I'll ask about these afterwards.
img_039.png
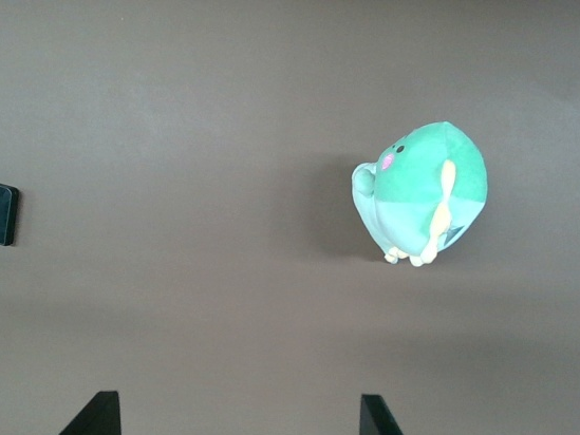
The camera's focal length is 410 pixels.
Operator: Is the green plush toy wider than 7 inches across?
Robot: nope
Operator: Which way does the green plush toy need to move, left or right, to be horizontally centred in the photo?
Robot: left
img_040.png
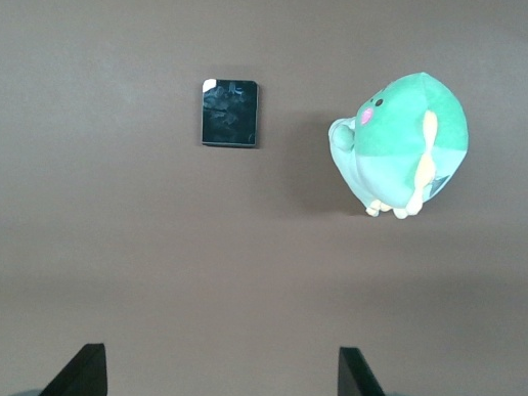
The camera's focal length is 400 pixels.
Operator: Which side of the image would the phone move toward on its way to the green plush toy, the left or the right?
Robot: right
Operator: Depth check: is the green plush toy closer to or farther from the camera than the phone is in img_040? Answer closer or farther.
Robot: closer
